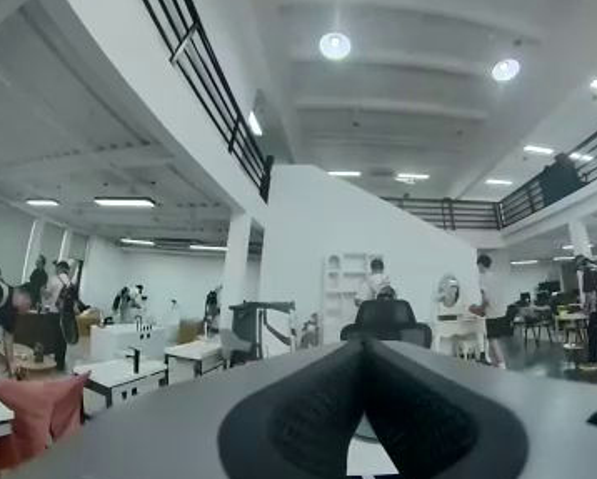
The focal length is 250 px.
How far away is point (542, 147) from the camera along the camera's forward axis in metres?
6.200

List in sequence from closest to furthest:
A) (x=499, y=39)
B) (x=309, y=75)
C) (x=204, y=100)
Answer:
(x=204, y=100) → (x=499, y=39) → (x=309, y=75)

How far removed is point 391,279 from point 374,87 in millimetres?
5497

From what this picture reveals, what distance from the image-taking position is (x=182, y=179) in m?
3.927

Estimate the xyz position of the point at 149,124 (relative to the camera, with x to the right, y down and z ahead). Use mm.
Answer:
(-1346, -957, 2030)

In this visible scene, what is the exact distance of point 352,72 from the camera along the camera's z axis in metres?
5.951

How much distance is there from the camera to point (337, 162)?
33.897 feet

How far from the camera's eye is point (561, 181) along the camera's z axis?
12.548 feet

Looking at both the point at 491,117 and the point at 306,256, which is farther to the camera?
the point at 491,117

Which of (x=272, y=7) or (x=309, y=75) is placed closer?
(x=272, y=7)

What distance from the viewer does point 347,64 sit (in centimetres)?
571.8

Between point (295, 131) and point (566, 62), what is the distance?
27.941ft

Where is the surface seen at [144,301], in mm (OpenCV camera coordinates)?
(-5228, 2099, 8283)

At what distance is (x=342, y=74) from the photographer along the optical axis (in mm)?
6073

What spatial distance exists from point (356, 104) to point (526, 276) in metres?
9.190

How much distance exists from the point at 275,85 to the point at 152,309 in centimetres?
778.3

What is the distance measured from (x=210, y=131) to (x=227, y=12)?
241.4 cm

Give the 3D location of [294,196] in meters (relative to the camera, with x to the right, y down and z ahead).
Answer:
(-0.103, -0.914, 5.364)

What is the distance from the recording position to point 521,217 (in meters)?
5.130

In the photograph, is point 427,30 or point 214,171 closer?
point 214,171

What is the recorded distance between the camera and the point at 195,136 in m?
2.583

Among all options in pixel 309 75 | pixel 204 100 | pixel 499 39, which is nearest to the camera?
pixel 204 100

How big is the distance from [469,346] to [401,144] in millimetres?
7367
